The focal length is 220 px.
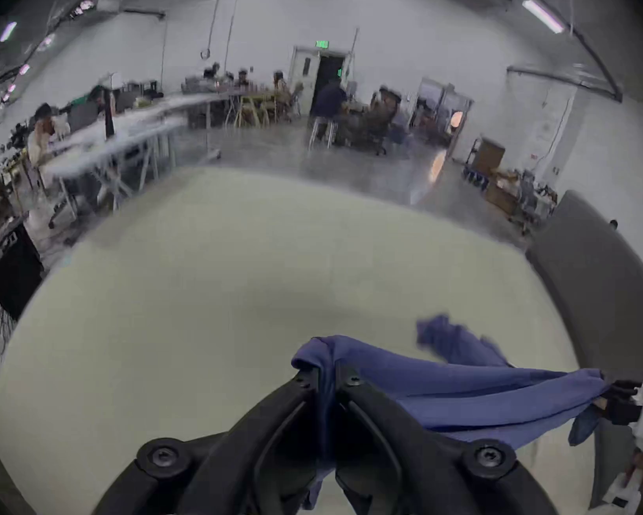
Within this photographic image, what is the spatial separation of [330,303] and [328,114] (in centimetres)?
323.9

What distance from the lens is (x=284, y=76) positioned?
480.9 cm

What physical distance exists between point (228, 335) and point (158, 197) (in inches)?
26.40

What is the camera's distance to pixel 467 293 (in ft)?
1.964

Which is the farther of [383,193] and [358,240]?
[383,193]

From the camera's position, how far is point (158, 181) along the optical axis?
2.618ft

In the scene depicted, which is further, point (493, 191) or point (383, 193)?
point (493, 191)

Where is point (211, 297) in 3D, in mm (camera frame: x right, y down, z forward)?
(-239, 85, 444)

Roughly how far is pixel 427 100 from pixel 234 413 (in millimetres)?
7384

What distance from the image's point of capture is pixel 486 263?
30.07 inches

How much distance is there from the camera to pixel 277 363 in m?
0.367

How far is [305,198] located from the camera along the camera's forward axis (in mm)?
842

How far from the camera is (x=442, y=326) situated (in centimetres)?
48.5

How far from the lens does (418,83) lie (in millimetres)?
4494

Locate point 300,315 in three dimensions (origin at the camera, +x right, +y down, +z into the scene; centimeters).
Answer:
(-4.3, 12.1, 45.3)

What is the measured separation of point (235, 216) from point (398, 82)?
6.451 meters

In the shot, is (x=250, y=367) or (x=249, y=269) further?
(x=249, y=269)
